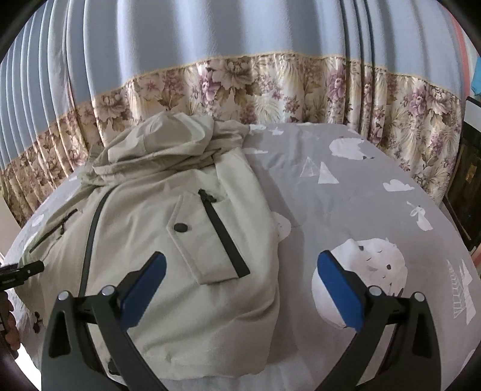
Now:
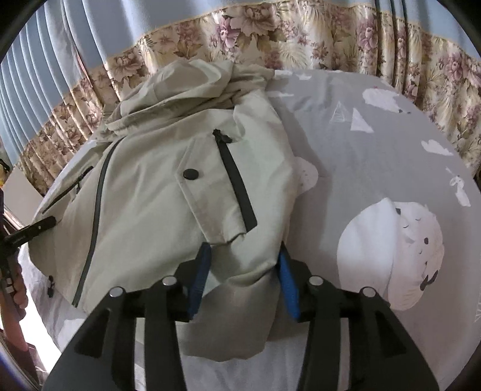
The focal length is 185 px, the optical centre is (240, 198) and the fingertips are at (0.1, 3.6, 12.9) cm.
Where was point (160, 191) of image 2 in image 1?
[153, 240]
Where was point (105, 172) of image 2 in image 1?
[97, 221]
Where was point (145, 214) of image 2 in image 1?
[139, 260]
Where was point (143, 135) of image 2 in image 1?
[134, 188]
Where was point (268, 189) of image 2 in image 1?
[255, 242]
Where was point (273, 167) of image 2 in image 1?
[255, 223]
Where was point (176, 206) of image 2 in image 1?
[168, 254]
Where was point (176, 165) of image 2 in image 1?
[166, 219]
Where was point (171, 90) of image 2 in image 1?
[159, 144]
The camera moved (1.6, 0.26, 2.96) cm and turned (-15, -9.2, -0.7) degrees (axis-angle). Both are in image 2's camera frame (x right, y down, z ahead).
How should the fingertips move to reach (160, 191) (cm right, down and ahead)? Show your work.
Match in image 1: (153, 240)
Lens distortion: too large to triangulate
Depth ≈ 16.4 cm
Right of the camera ≈ -7.6 cm
Down from the camera ≈ -0.7 cm
From the fingertips = (right, down, depth) - fingertips = (-7.6, -0.7, 16.4) - (0.1, 3.6, 12.9) = (-7.7, -4.3, 3.5) cm
Between the fingers? no
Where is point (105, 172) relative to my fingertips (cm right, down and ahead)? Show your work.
Match in image 1: (97, 221)
Lens distortion: noticeable, but triangulation still works here
With the camera's turn undone = (97, 221) rotated by (15, 9.2, 0.7) degrees = (139, 171)
Disparity in x = 139 - 105 = 34 px
Pixels from centre = 139 - 240 = -101 px
Depth = (focal length · move right - pixels from centre · move ahead) / disparity = (185 · 1.6 - (-101) · 2.96) / 34 = (296 - (-298.96)) / 34 = 594.96 / 34 = 17.5 cm
Right of the camera ≈ -16.1 cm
Down from the camera ≈ -3.1 cm
From the fingertips = (right, down, depth) - fingertips = (-16.1, -3.1, 17.5) - (0.1, 3.6, 12.9) = (-16.2, -6.7, 4.6) cm
Between the fingers? no
